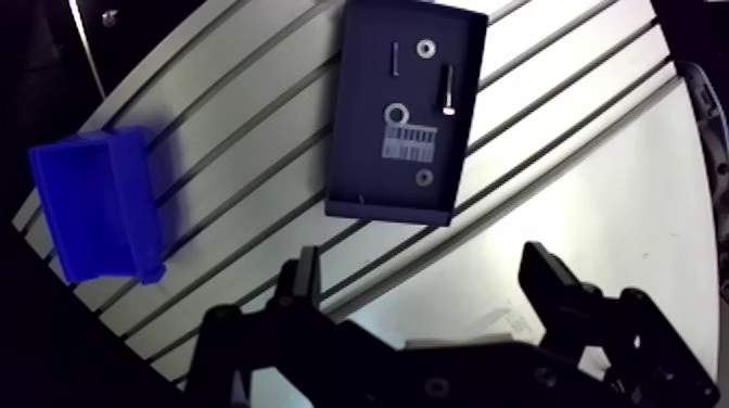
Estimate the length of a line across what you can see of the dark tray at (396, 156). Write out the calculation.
Physical size: about 12.5 cm
Opposite edges: (338, 104), (470, 120)
Apparent size = sqrt((470 - 338)^2 + (120 - 104)^2) = 133 px
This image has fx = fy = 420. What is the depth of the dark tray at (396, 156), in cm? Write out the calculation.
Depth = focal length * physical size / apparent size = 420 * 12.5 / 133 = 39.5 cm
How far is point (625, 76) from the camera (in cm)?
37.7
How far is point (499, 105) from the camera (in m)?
0.391
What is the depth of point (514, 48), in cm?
36.8
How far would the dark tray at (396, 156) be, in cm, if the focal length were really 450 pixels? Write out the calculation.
Depth = focal length * physical size / apparent size = 450 * 12.5 / 133 = 42.3 cm
